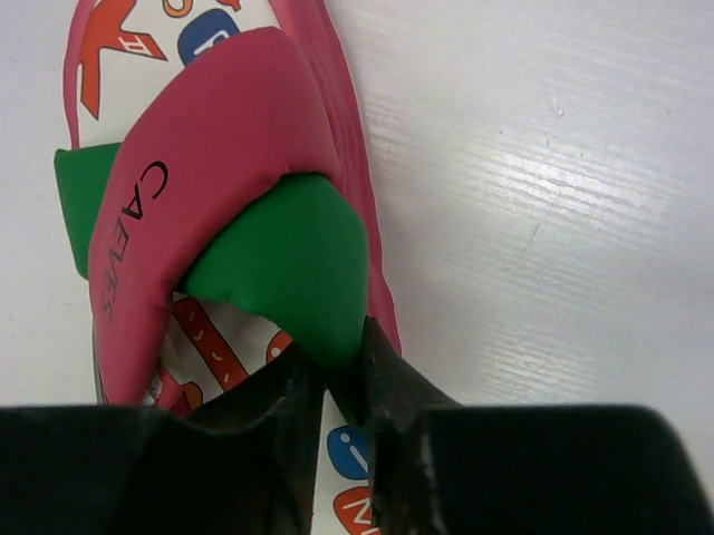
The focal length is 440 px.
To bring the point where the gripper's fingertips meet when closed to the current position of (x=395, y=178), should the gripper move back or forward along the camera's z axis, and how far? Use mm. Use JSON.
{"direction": "forward", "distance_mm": 21}

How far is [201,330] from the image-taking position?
0.15 meters

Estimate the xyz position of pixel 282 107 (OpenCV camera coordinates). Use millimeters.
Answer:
(-18, -38, 102)

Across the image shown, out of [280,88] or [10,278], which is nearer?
[280,88]

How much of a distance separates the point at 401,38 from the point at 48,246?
7.08 inches

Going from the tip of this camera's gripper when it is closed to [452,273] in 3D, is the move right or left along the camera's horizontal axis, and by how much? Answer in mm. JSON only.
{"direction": "right", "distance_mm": 42}

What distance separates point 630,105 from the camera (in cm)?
15.2

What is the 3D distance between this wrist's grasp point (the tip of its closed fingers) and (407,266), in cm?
4.2

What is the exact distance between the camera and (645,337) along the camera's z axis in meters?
0.17

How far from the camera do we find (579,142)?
0.16 meters

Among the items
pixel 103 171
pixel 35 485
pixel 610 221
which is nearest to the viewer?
pixel 35 485

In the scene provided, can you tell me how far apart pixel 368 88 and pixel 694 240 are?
13.0 centimetres

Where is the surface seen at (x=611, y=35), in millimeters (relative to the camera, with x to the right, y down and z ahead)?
(86, -80, 149)

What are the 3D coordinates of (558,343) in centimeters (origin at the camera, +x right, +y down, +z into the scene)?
(7.8, 2.9, 17.1)

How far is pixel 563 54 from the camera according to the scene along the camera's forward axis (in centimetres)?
15.2

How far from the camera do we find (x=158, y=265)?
99mm

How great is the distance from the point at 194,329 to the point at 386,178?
3.51 inches

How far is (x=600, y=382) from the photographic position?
0.17m

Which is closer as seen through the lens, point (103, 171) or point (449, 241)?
point (103, 171)

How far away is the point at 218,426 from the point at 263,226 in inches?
2.50

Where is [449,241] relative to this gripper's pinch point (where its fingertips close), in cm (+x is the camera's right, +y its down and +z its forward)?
(4.0, -3.1, 2.2)

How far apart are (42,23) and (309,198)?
0.17 m

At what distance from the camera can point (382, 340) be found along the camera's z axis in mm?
117

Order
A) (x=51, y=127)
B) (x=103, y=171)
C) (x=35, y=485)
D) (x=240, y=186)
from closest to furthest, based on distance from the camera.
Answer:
(x=35, y=485)
(x=240, y=186)
(x=103, y=171)
(x=51, y=127)

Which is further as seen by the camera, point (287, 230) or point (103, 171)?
point (103, 171)

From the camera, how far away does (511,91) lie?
157 mm

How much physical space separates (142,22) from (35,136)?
0.09 metres
